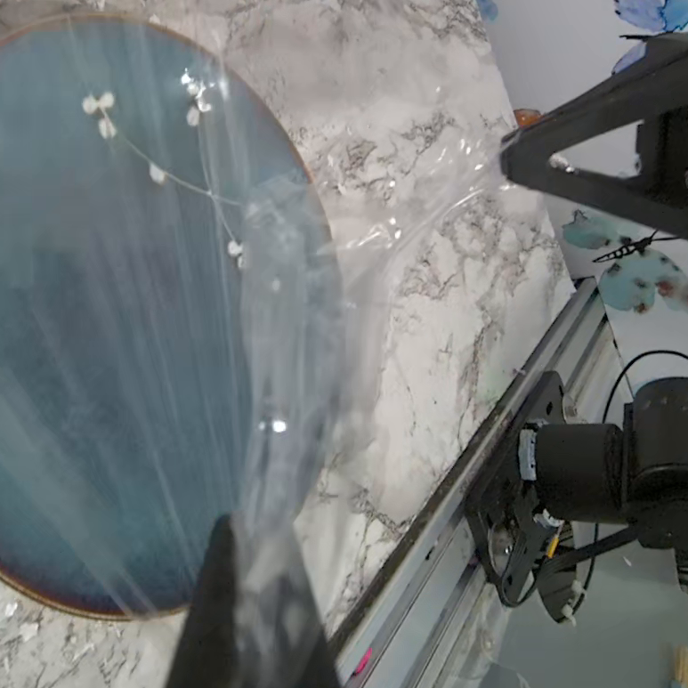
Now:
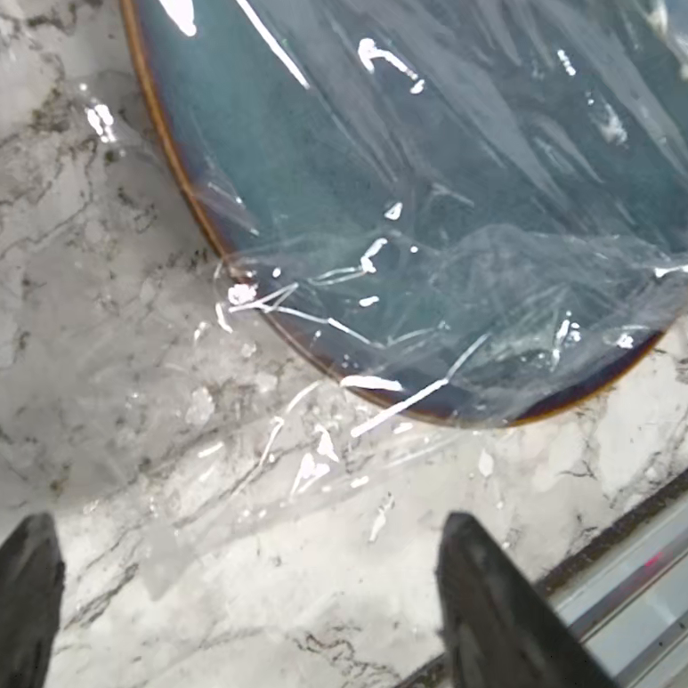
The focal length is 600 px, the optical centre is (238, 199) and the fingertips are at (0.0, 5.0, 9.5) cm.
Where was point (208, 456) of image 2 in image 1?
out of view
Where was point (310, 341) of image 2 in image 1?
[62, 600]
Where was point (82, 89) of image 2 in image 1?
out of view
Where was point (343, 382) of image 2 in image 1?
[92, 616]
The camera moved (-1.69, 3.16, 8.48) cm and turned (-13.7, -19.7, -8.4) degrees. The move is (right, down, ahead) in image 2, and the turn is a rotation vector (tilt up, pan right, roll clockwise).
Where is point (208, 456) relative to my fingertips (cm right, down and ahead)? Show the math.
Same point in image 1: out of view, so can't triangulate
Estimated depth ≈ 15.0 cm
Right of the camera ≈ -0.7 cm
Down from the camera ≈ 6.0 cm
Offset = (right, down, depth) - fingertips = (-0.7, 6.0, 15.0) - (0.0, 5.0, 9.5) = (-0.7, 1.0, 5.5) cm
Is that point where the fingertips would close? no
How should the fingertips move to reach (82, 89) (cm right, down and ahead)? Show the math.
Same point in image 1: out of view, so can't triangulate
Estimated depth ≈ 13.4 cm
Right of the camera ≈ -3.5 cm
Down from the camera ≈ -2.3 cm
Offset = (right, down, depth) - fingertips = (-3.5, -2.3, 13.4) - (0.0, 5.0, 9.5) = (-3.5, -7.3, 3.9) cm
Is that point where the fingertips would close? no
